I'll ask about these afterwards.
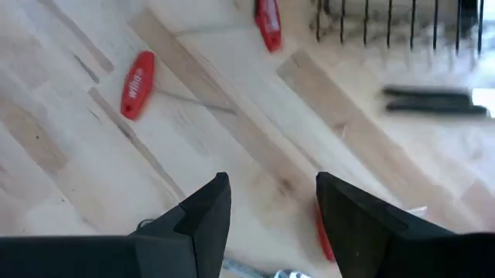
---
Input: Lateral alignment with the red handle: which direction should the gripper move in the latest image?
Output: Left
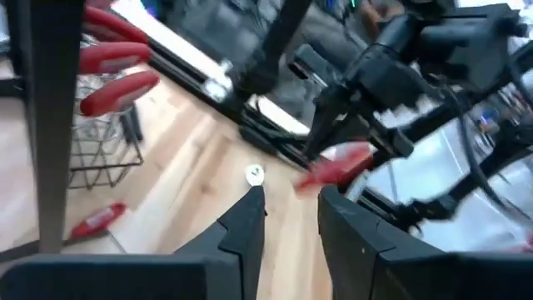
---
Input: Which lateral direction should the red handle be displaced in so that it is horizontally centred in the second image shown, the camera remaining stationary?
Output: Right
